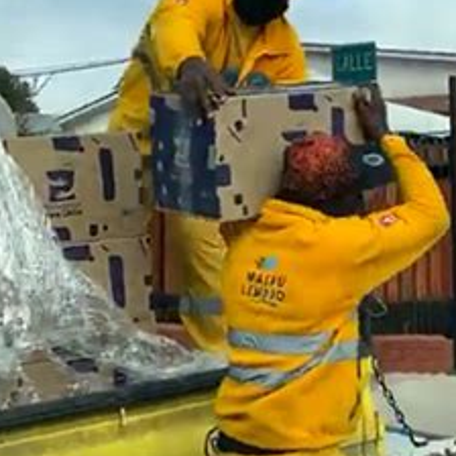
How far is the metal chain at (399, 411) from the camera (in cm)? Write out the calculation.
Edge pixels: (372, 361), (425, 446)
Real size: about 34.1 cm
Size in pixels = sqrt((425 - 372)^2 + (446 - 361)^2) = 100 px
Focal length: about 1440 px
Distance from the camera = focal length * real size / size in pixels = 1440 * 34.1 / 100 = 491.0 cm
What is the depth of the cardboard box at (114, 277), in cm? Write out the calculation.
Edge pixels: (63, 251), (151, 251)
Real size: about 28.0 cm
Size in pixels = 151 - 63 = 88 px
Distance from the camera = focal length * real size / size in pixels = 1440 * 28.0 / 88 = 458.2 cm
